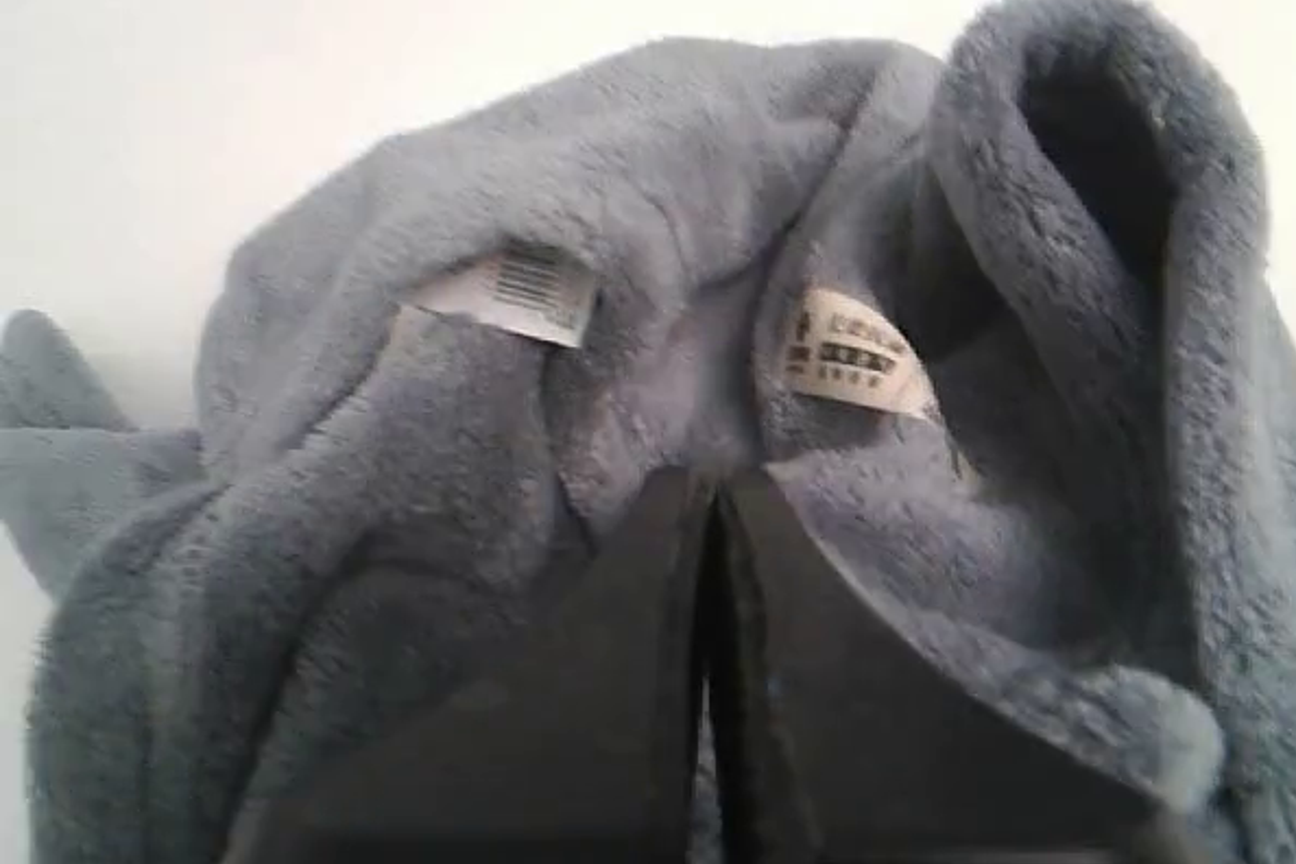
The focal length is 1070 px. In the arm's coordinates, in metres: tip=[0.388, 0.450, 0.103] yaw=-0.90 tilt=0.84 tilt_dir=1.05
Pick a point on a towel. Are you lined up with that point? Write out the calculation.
Towel: at (1107, 518)
Going straight down, the gripper lands at: (911, 680)
Gap right in the picture ≈ 0.042 m
Gap up in the picture ≈ 0.023 m
Picture right, in the arm's axes = (cos(yaw), sin(yaw)) = (cos(-0.90), sin(-0.90)) = (0.622, -0.783)
Picture up, in the arm's axes = (-sin(yaw), cos(yaw)) = (0.783, 0.622)
Move = gap right * picture right + gap up * picture up = 0.042 * (0.622, -0.783) + 0.023 * (0.783, 0.622) = (0.044, -0.019) m
Goal = tip + move = (0.388, 0.450) + (0.044, -0.019) = (0.432, 0.431) m
Length of the move = sqrt(0.044^2 + (-0.019)^2) = 0.048 m
Lined up (within 0.02 m)? 0.048 >= 0.02, so no
